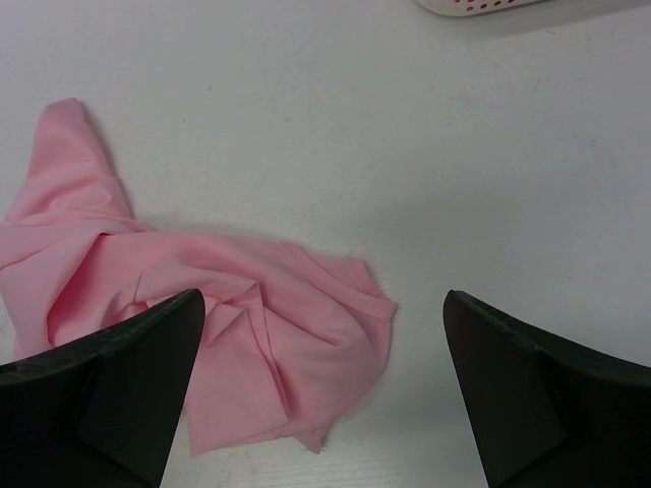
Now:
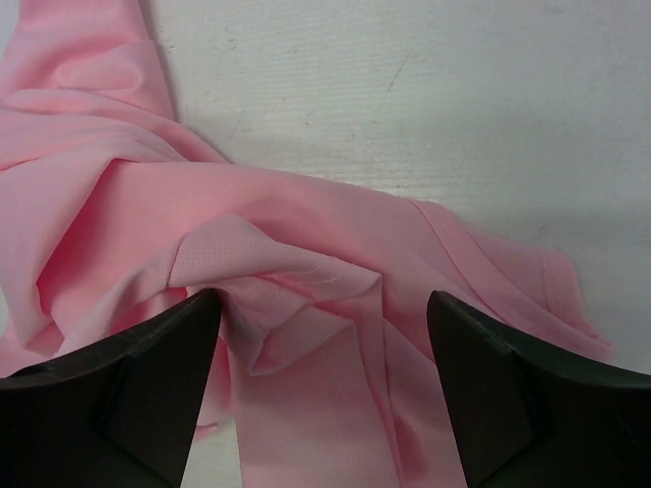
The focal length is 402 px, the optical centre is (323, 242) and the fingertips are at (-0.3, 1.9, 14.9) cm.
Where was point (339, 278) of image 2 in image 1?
[233, 283]
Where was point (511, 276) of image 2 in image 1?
[335, 276]
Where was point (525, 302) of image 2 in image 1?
[343, 288]
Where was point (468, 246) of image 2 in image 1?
[308, 261]
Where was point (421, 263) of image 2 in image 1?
[280, 273]
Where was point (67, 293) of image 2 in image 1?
[66, 324]
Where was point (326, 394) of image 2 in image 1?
[232, 354]
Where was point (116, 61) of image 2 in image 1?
[92, 190]
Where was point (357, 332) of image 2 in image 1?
[248, 316]
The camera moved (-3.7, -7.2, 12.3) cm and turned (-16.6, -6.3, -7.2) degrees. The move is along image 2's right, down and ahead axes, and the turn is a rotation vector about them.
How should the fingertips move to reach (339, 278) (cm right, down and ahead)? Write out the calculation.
Match in image 1: (233, 283)
Lens distortion: small
With the camera's turn undone = (233, 283) rotated by (16.6, 6.3, 7.2) degrees = (281, 157)
Shift in y = 157 − 278 = -121 px
Pixels from centre = 157 − 242 = -85 px
Depth = (focal length × move down − pixels from centre × move ahead) / shift = (402 × (-7.2) − (-85) × 12.3) / (-121) = (-2894.4 − (-1045.5)) / (-121) = -1848.9 / (-121) = 15.3 cm
Right of the camera = (x − centre x) × depth / focal length = (339 − 323) × 15.3 / 402 = 0.6 cm
Down from the camera = (y − centre y) × depth / focal length = (278 − 242) × 15.3 / 402 = 1.4 cm
From the fingertips = (right, down, depth) − fingertips = (0.6, 1.4, 15.3) − (-0.3, 1.9, 14.9) = (0.9, -0.5, 0.4) cm
Between the fingers? maybe
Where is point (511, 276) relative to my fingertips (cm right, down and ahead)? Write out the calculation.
Match in image 1: (335, 276)
Lens distortion: small
With the camera's turn undone = (335, 276) rotated by (16.6, 6.3, 7.2) degrees = (383, 162)
Shift in x = 383 − 511 = -128 px
Pixels from centre = 383 − 323 = 60 px
Depth = (focal length × move right − pixels from centre × move ahead) / shift = (402 × (-3.7) − 60 × 12.3) / (-128) = (-1487.4 − 738) / (-128) = -2225.4 / (-128) = 17.4 cm
Right of the camera = (x − centre x) × depth / focal length = (511 − 323) × 17.4 / 402 = 8.1 cm
Down from the camera = (y − centre y) × depth / focal length = (276 − 242) × 17.4 / 402 = 1.5 cm
From the fingertips = (right, down, depth) − fingertips = (8.1, 1.5, 17.4) − (-0.3, 1.9, 14.9) = (8.4, -0.4, 2.5) cm
Between the fingers? no
